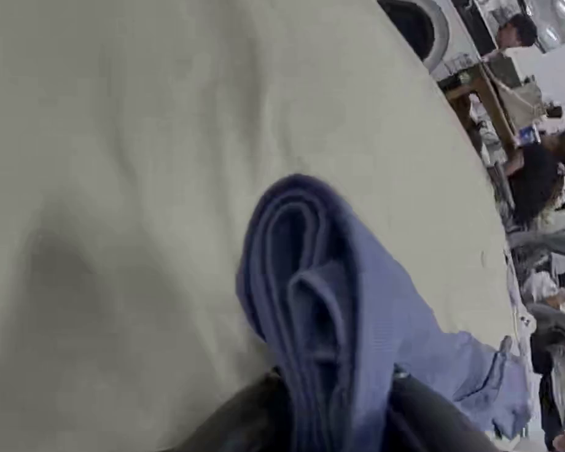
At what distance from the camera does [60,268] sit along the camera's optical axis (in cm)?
11.6

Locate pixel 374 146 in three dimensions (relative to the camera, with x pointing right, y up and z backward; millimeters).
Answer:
(99, 87, -365)

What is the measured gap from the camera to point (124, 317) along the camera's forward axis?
12.9cm

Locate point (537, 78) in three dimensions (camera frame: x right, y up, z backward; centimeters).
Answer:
(469.7, 271.7, -493.6)

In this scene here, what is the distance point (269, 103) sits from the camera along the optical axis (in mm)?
239

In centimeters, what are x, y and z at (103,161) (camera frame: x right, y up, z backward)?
(-7.8, 2.6, -13.9)

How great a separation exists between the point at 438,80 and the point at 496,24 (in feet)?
3.317

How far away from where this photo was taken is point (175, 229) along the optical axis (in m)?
0.159

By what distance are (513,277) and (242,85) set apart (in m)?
1.135

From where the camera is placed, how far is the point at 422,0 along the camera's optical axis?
1.056m

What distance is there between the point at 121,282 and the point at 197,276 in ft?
0.125

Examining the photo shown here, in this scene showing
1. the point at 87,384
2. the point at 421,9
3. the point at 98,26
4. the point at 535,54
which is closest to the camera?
the point at 87,384

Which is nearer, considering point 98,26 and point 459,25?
point 98,26

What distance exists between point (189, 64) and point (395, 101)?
1.315 ft

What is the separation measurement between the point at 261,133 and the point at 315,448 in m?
0.189

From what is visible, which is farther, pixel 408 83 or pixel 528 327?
pixel 528 327

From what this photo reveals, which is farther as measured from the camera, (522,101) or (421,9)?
(522,101)

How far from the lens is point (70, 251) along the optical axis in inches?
4.75

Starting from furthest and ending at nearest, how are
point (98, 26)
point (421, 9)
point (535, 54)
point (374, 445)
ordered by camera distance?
point (535, 54)
point (421, 9)
point (98, 26)
point (374, 445)

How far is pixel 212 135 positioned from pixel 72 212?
9.3 centimetres

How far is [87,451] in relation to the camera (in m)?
0.099

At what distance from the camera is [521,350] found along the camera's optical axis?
75.0 centimetres

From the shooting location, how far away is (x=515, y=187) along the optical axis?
1.523 meters
